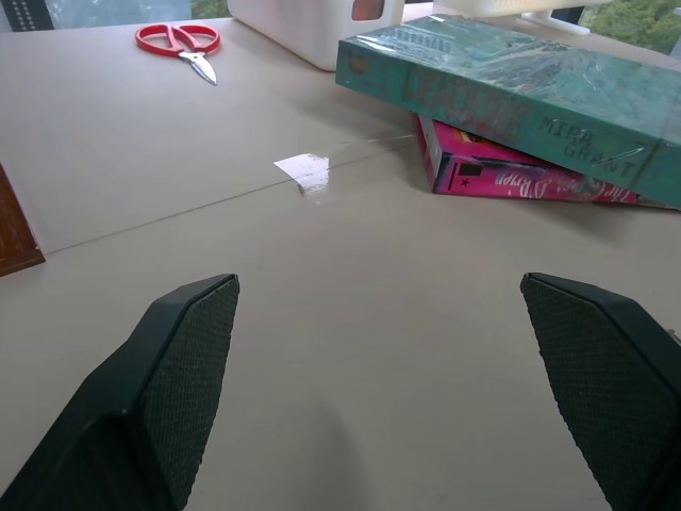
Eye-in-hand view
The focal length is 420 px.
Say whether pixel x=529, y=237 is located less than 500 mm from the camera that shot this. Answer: Yes.
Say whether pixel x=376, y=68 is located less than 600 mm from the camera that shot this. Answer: Yes.
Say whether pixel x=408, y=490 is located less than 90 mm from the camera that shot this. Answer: No.
